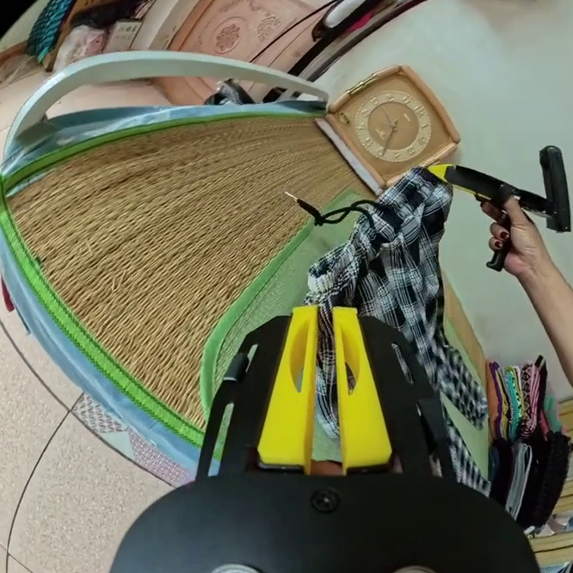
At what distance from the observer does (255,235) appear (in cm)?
32.3

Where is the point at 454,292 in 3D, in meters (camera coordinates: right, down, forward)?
(0.764, 0.007, 0.937)

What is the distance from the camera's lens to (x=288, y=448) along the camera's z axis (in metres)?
0.059

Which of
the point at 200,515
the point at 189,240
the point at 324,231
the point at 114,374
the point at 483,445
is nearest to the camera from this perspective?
the point at 200,515

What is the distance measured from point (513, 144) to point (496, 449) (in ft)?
4.031

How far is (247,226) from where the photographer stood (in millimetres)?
321

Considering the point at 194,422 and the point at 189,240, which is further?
the point at 189,240

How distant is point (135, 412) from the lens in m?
0.168

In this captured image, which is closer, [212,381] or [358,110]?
[212,381]

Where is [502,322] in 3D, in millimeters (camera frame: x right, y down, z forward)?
(1055, 146, 877)

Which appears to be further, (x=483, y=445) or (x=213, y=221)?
(x=483, y=445)

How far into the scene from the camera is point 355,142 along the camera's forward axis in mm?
748

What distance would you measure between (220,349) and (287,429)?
0.551 feet

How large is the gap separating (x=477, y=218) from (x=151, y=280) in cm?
104.0

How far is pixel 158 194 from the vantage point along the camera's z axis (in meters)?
0.253

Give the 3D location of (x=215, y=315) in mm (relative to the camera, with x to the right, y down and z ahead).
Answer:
(-71, 27, 236)

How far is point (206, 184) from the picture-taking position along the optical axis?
307mm

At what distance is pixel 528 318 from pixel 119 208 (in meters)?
1.480

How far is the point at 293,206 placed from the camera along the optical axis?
0.413 meters

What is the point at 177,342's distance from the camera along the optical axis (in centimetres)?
20.1

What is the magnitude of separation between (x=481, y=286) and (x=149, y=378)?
1.199 meters

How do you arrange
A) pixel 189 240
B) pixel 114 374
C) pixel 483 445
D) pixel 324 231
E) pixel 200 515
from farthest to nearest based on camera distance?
pixel 483 445 > pixel 324 231 > pixel 189 240 > pixel 114 374 > pixel 200 515

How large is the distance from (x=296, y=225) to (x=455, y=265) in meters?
0.854
